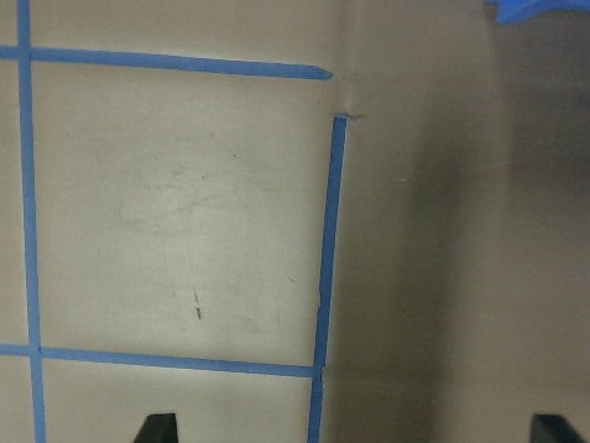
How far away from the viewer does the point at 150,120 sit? 17.4 in
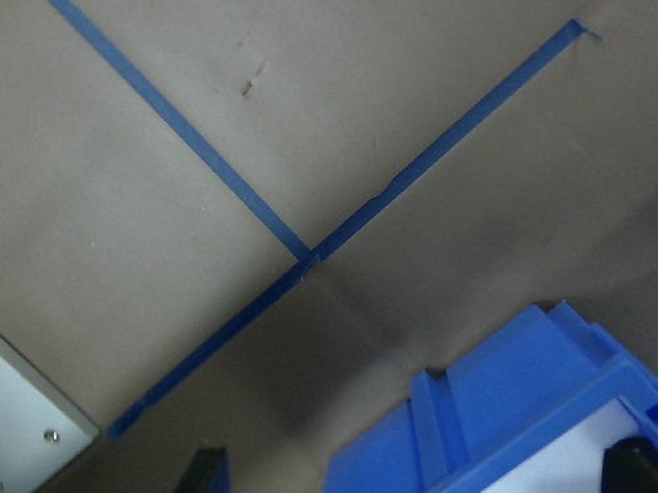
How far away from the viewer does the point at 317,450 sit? 15.9 in
